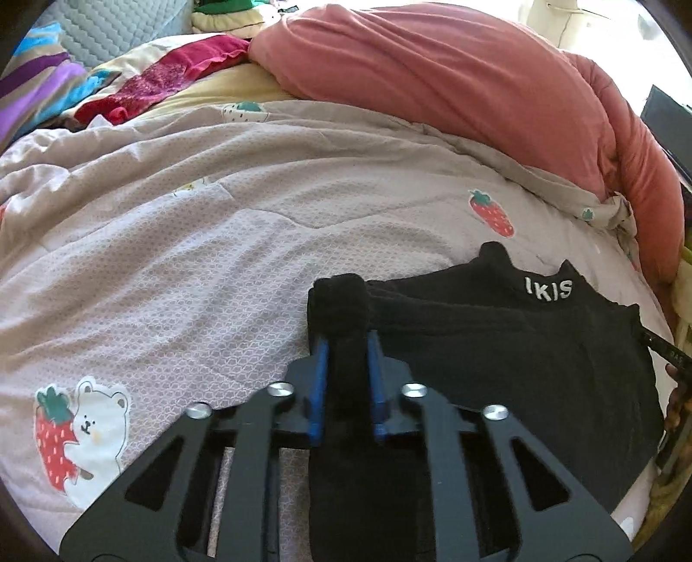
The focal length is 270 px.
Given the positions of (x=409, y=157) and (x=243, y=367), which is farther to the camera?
(x=409, y=157)

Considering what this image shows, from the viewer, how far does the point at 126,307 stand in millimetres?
125

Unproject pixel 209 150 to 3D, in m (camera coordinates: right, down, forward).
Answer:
(-0.120, -0.111, 0.195)

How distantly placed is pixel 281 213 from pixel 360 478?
17.7 centimetres

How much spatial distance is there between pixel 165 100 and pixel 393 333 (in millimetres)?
538

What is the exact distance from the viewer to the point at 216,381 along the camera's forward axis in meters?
0.114

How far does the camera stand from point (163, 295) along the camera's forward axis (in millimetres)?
136

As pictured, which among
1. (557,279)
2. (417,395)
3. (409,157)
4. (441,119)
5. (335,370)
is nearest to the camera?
(417,395)

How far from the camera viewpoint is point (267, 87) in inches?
15.01

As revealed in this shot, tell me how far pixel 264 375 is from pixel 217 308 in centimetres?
4.8

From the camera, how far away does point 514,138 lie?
0.303 metres

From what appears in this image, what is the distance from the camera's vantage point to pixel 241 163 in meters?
0.205

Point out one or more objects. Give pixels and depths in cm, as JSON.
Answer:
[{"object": "black garment", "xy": [519, 368], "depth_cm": 13.8}, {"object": "bulky pink duvet", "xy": [433, 87], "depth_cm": 28.3}, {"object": "strawberry-print quilt", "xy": [216, 242], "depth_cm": 16.5}]

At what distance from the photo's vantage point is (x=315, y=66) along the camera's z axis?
1.001 ft

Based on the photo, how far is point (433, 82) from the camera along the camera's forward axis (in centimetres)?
27.7

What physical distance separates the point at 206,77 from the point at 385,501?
0.741 meters

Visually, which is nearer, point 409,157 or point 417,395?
point 417,395

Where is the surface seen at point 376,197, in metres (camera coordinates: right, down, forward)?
(0.027, -0.069, 0.228)
